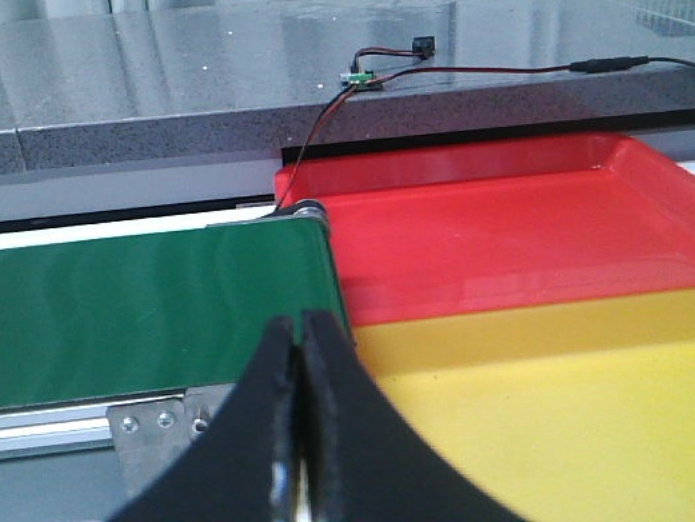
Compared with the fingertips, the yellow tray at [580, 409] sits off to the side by 146 mm to the right.
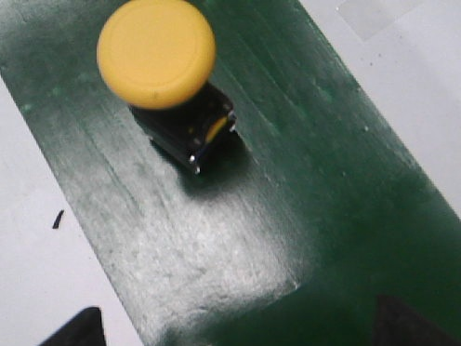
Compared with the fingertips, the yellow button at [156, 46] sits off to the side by 28 mm to the left.
